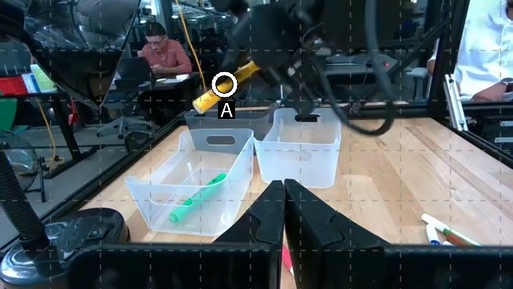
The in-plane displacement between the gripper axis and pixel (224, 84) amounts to 0.055 metres to the left and 0.017 metres up.
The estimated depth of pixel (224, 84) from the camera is 0.334 metres.
